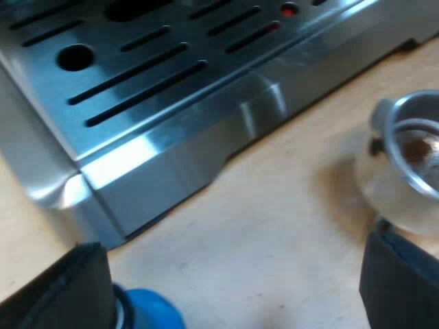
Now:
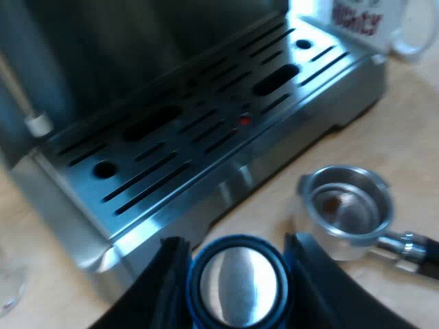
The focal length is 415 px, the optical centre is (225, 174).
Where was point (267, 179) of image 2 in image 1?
[304, 105]
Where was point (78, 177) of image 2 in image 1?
[36, 63]
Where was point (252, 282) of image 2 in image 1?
out of view
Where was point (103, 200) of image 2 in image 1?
[70, 102]
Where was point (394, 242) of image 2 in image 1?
out of view
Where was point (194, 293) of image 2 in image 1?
moved
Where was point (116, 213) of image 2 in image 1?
[87, 124]
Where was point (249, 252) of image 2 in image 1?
out of view
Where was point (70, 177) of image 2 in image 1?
[24, 62]
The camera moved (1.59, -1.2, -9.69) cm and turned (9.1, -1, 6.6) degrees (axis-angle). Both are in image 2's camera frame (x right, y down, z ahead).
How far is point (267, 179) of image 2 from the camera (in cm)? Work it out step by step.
Match in image 1: (304, 105)
Lens distortion: small
Without the rotation = (304, 105) rotated by (-9.1, 1, -6.6) degrees = (306, 162)
Parallax in x = 306 - 267 = 39 px
Pixels from centre = 306 - 225 = 81 px
Depth = (focal length * move right - pixels from centre * move ahead) / parallax = (415 * 1.59 - 81 * (-9.69)) / 39 = (659.85 - (-784.89)) / 39 = 1444.74 / 39 = 37.0 cm
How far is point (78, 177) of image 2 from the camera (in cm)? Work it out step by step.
Match in image 1: (36, 63)
Lens distortion: small
Without the rotation = (36, 63) rotated by (-9.1, 1, -6.6) degrees = (42, 153)
Parallax in x = 42 - 78 = -36 px
Pixels from centre = 42 - 225 = -183 px
Depth = (focal length * move right - pixels from centre * move ahead) / parallax = (415 * 1.59 - (-183) * (-9.69)) / (-36) = (659.85 - 1773.27) / (-36) = -1113.42 / (-36) = 30.9 cm
